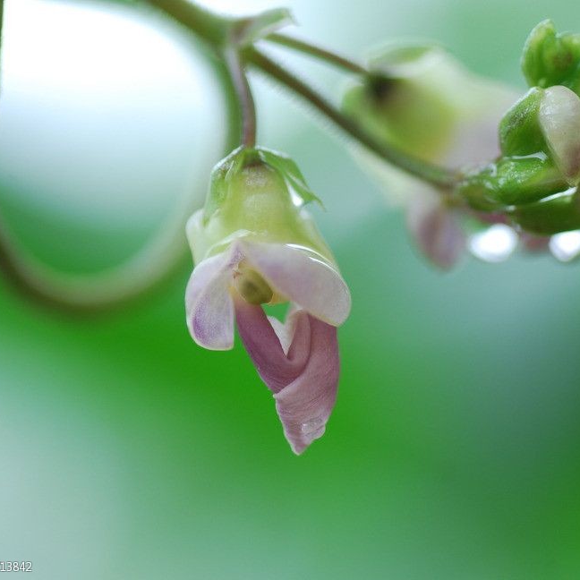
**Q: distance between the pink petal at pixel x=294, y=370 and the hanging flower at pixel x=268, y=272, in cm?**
Looks like 0.6 cm.

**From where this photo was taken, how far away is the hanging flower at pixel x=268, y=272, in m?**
Roughly 0.081 m from the viewpoint.

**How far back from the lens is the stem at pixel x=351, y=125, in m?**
I'd estimate 0.095 m.

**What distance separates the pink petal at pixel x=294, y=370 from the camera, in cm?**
It's roughly 8.2 cm from the lens.

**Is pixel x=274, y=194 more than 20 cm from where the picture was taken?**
No.

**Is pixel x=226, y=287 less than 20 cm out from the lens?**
Yes.

